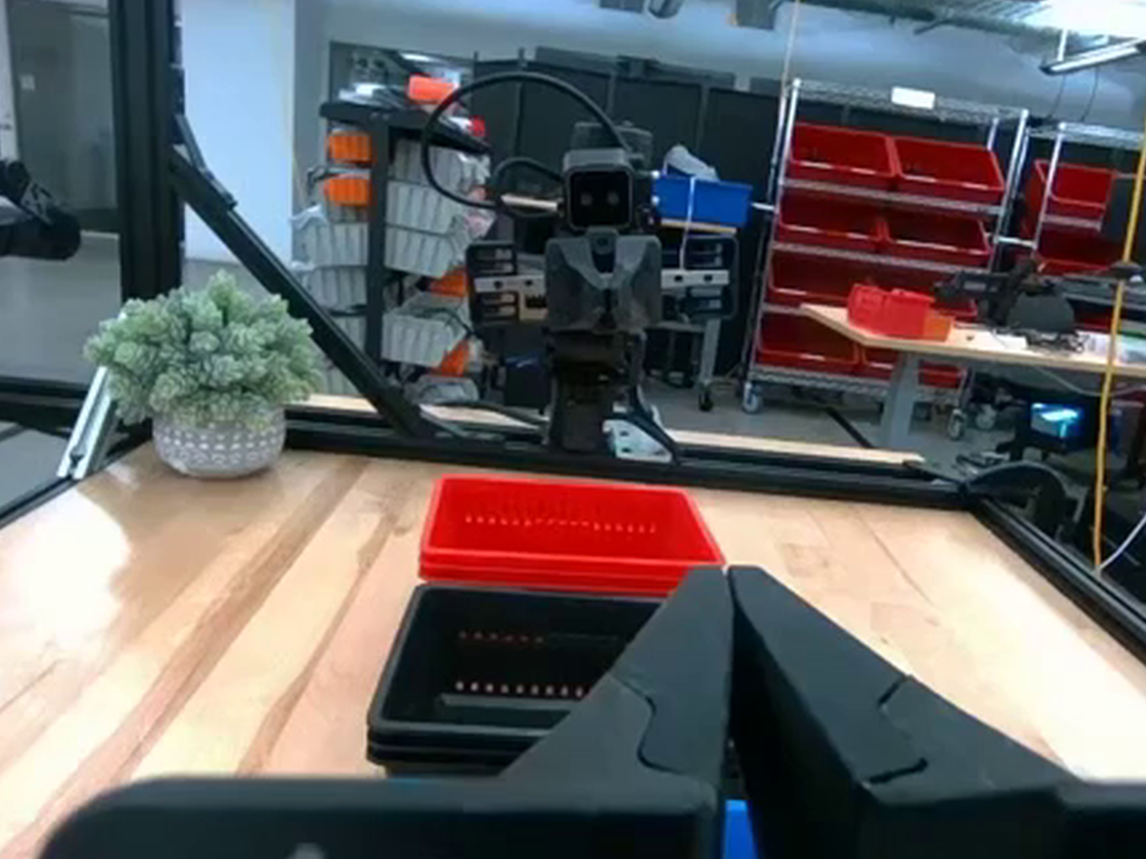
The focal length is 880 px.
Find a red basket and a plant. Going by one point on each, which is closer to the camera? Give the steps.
Red basket: at (844, 156), depth ≈ 436.8 cm
Plant: at (210, 357), depth ≈ 59.5 cm
Depths: 59.5 < 436.8
Answer: plant
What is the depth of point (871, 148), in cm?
435.9
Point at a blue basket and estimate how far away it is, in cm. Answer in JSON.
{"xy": [721, 196], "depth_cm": 424.4}
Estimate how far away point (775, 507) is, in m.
0.740
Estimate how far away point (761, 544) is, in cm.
65.6
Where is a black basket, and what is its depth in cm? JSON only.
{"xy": [502, 651], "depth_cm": 39.7}
